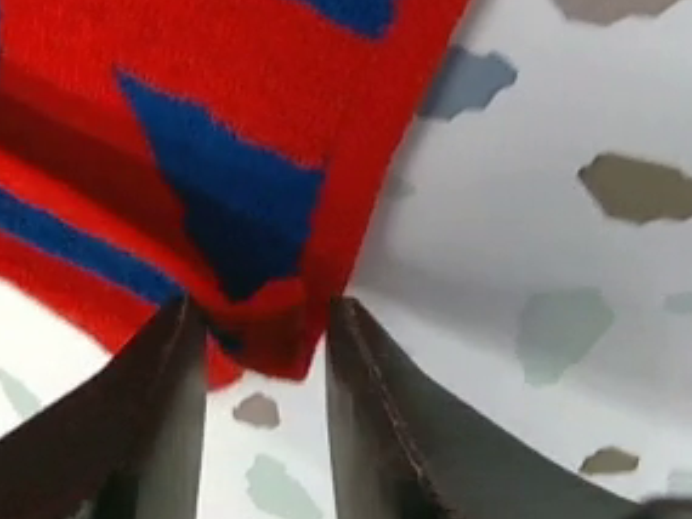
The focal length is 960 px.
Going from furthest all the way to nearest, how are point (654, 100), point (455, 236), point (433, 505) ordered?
point (455, 236) → point (654, 100) → point (433, 505)

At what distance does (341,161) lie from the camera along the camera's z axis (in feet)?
0.47

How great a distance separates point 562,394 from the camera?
161mm

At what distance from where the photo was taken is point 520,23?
0.415 feet

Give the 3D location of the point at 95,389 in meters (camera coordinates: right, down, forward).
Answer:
(-0.027, 0.014, 0.102)

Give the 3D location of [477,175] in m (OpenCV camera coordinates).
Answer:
(0.019, -0.012, 0.142)

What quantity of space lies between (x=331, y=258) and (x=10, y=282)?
0.233ft

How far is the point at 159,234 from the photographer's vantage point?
0.16m

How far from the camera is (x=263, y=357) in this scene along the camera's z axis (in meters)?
0.17

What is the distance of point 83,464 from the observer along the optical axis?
0.08m

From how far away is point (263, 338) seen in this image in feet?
0.54

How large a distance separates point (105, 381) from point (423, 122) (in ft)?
0.20

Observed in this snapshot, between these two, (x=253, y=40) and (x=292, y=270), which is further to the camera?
(x=292, y=270)

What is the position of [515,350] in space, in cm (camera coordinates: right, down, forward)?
(2.7, 1.5, 15.9)

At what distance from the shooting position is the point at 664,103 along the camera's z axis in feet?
0.42

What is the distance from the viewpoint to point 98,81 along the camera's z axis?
148mm

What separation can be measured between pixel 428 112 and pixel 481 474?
0.07 m

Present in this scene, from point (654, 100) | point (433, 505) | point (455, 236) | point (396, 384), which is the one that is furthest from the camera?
point (455, 236)

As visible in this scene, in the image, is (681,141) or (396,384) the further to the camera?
(681,141)

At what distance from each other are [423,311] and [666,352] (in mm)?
38

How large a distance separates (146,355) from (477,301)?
0.201ft

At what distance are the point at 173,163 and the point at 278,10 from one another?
3.4 cm

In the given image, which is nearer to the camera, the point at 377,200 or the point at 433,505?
the point at 433,505
